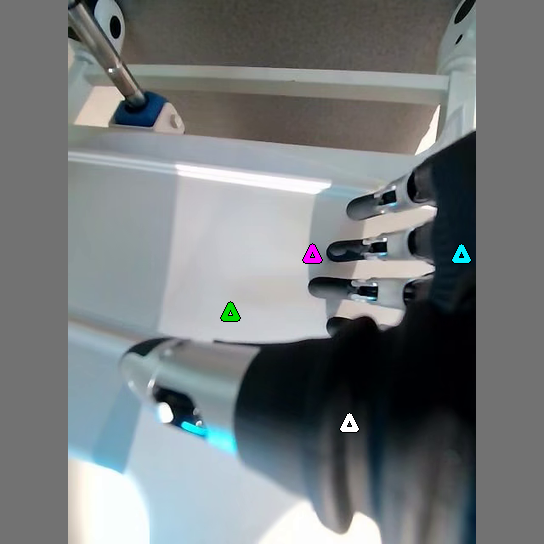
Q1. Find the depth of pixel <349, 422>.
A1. about 4.9 centimeters

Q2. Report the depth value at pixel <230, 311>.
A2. about 17.2 centimeters

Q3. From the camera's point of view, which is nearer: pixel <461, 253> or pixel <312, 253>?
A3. pixel <461, 253>

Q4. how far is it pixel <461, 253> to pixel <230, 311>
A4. about 13.3 centimeters

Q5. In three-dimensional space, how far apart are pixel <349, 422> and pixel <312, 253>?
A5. about 13.5 centimeters

